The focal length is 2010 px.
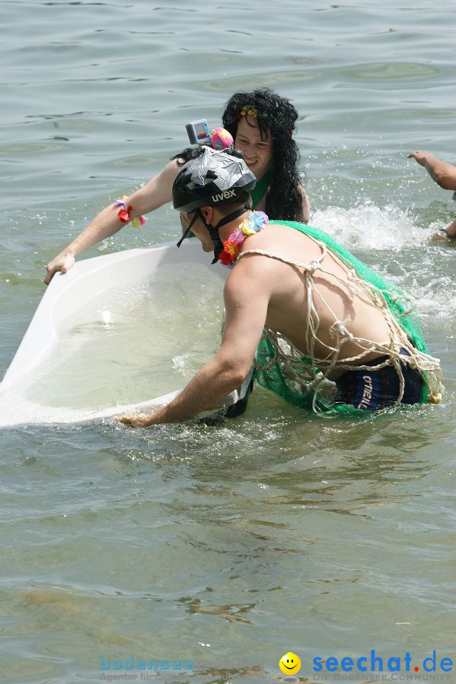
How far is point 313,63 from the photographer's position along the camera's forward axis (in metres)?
23.3

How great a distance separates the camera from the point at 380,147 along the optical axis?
60.5ft

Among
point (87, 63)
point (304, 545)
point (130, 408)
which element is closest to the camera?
point (304, 545)

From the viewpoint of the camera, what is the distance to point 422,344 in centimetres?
887

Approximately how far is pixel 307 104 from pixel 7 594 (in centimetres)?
1485

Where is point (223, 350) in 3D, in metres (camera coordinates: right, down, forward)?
(-0.02, 0.03, 7.45)

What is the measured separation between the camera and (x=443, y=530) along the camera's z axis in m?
6.93

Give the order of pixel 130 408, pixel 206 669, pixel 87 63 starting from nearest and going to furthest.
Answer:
pixel 206 669
pixel 130 408
pixel 87 63

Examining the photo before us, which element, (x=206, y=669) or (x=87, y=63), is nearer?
(x=206, y=669)

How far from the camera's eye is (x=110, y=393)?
30.2 ft

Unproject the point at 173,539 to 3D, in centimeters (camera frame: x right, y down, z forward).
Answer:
(-19, 68, 689)

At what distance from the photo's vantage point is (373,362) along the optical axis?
8430 millimetres

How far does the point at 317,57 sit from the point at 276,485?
1659 cm

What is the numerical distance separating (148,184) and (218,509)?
14.1 feet

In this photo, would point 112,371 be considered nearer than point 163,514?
No

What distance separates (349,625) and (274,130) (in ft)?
16.1

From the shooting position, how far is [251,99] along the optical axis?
10.4m

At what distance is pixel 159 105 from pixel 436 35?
6441 millimetres

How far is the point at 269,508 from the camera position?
7254mm

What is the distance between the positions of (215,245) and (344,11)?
20680mm

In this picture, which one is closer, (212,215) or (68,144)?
(212,215)

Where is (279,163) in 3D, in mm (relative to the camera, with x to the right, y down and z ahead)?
(276, -954, 10687)

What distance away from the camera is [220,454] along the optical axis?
8117 millimetres
